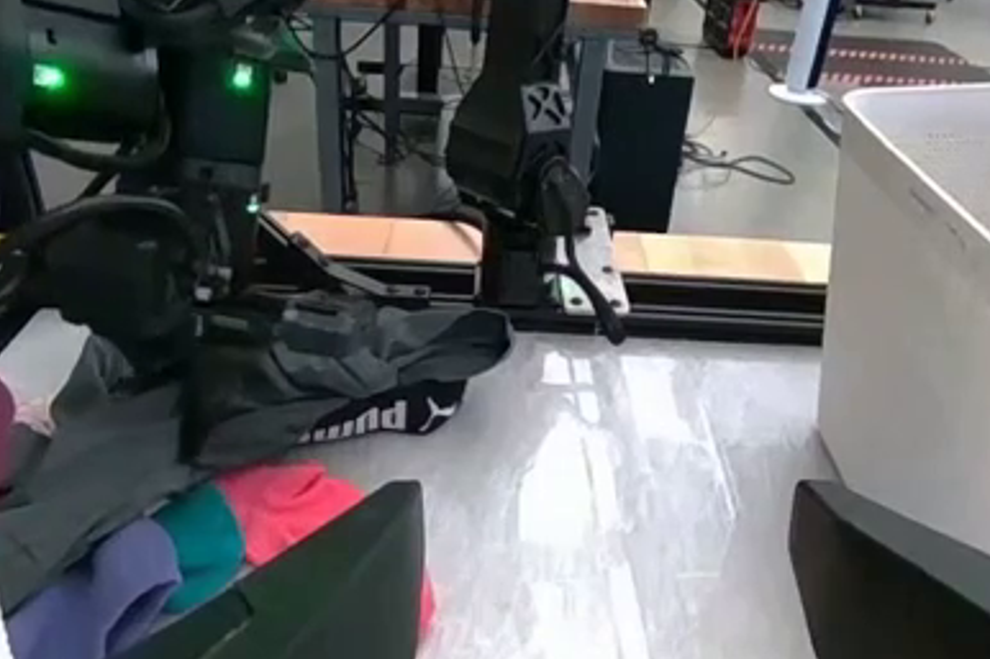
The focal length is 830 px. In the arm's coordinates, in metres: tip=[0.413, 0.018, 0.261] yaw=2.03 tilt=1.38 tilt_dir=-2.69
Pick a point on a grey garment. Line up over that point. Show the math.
Grey garment: at (291, 373)
Going straight down, the gripper lands: below the image
Error right in the image ≈ -0.133 m
Error up in the image ≈ 0.309 m
Image right, in the arm's axes = (cos(yaw), sin(yaw)) = (cos(2.03), sin(2.03)) = (-0.443, 0.896)
Image up, in the arm's axes = (-sin(yaw), cos(yaw)) = (-0.896, -0.443)
Move = error right × image right + error up × image up = -0.133 × (-0.443, 0.896) + 0.309 × (-0.896, -0.443) = (-0.218, -0.256) m
Goal = tip + move = (0.413, 0.018) + (-0.218, -0.256) = (0.195, -0.238) m
Distance to move = √((-0.218)² + (-0.256)²) = 0.336 m
Lined up before the move (within 0.02 m)? 0.336 ≥ 0.02, so no
